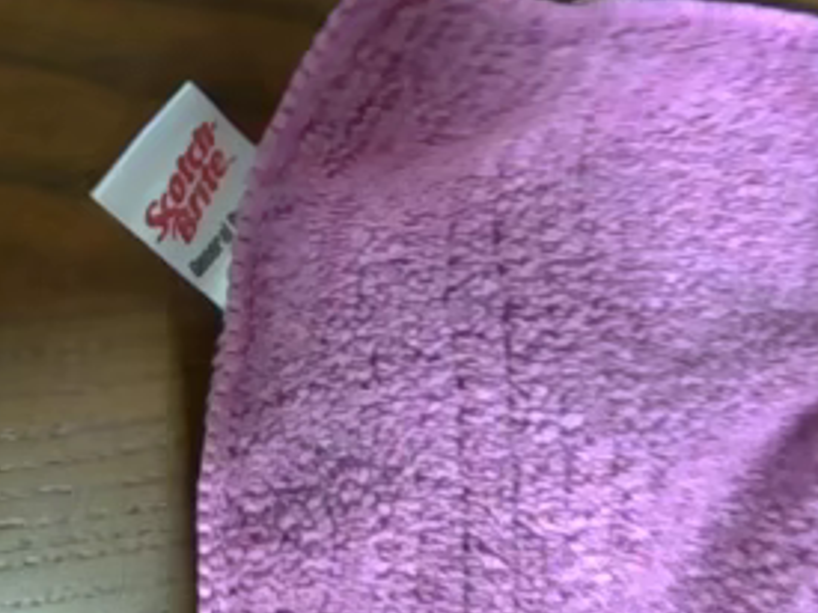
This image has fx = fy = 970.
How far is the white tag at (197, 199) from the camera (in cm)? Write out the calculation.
True size ≈ 2.0 cm
Opposite edges: (155, 248), (249, 140)
Apparent size = √((249 − 155)² + (248 − 140)²) = 143 px
Distance = focal length × true size / apparent size = 970 × 2.0 / 143 = 13.6 cm
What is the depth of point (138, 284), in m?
0.133
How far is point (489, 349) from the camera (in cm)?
14.1
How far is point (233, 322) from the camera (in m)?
0.136
